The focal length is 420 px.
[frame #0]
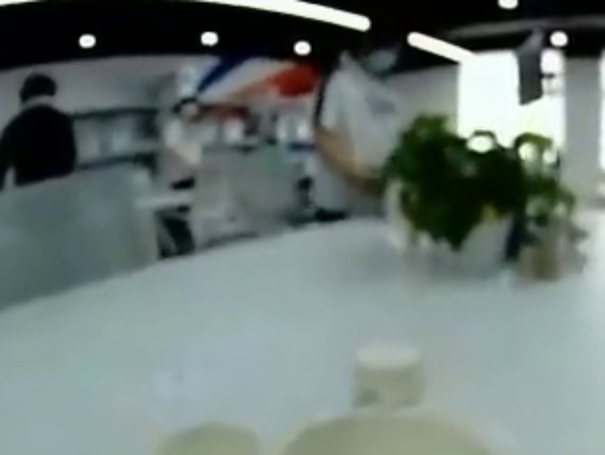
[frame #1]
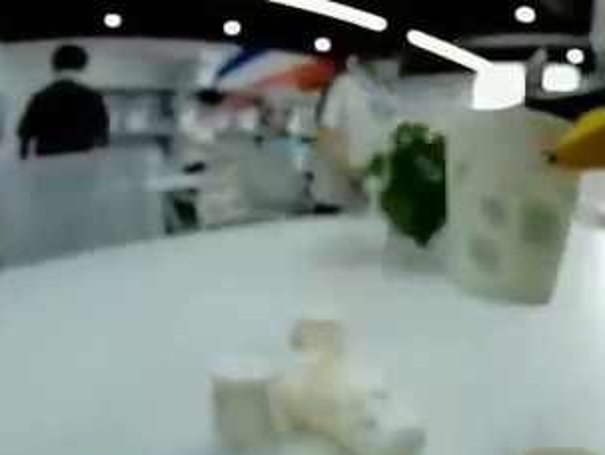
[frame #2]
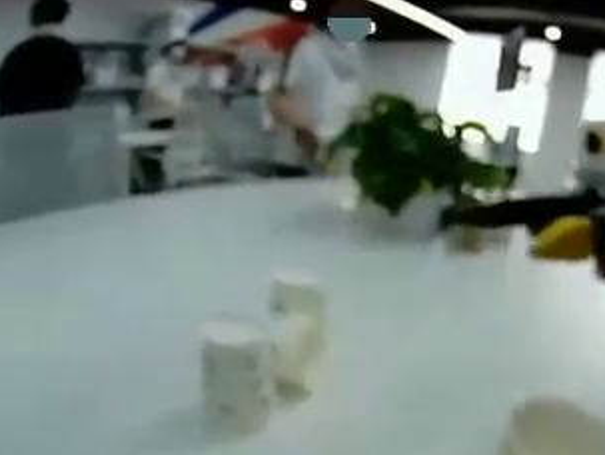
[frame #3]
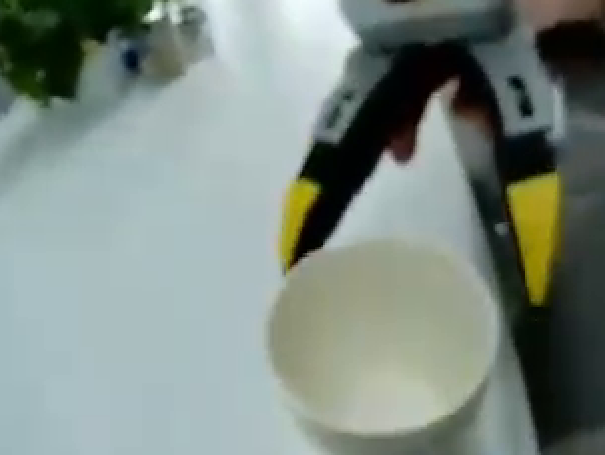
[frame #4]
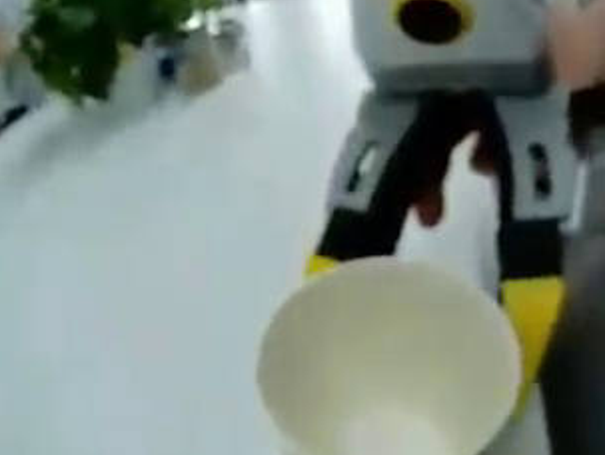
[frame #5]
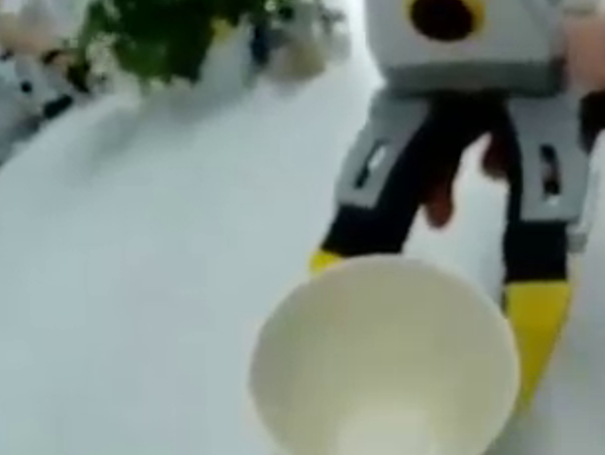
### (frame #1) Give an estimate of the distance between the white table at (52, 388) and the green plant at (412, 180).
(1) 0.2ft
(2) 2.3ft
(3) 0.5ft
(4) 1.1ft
(2) 2.3ft

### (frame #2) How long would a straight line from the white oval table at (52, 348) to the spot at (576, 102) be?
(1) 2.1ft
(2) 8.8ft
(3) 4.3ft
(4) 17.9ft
(4) 17.9ft

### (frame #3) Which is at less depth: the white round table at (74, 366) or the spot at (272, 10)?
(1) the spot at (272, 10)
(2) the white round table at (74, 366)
(2) the white round table at (74, 366)

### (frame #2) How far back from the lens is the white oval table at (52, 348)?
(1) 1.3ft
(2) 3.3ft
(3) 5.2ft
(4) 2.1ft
(1) 1.3ft

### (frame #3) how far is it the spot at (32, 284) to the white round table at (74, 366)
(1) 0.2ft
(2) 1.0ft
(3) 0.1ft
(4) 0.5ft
(4) 0.5ft

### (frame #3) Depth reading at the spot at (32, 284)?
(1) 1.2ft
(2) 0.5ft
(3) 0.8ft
(1) 1.2ft

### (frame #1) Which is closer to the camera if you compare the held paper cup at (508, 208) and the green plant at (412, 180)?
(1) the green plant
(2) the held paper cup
(2) the held paper cup

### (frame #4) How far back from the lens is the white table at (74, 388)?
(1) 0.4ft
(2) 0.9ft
(2) 0.9ft

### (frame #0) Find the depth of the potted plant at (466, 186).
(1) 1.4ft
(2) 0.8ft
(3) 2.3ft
(3) 2.3ft

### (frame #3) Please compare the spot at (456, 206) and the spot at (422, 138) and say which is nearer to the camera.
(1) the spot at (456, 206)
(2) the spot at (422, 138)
(1) the spot at (456, 206)

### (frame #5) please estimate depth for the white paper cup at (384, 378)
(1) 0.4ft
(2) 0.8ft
(1) 0.4ft

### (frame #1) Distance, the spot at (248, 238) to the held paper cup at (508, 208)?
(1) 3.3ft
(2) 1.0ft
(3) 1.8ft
(1) 3.3ft

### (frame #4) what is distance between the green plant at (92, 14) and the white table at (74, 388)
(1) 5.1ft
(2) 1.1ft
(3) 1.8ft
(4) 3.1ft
(3) 1.8ft

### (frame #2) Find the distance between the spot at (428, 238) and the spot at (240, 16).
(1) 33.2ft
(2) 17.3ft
(2) 17.3ft

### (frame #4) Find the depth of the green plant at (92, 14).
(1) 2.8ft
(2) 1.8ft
(2) 1.8ft

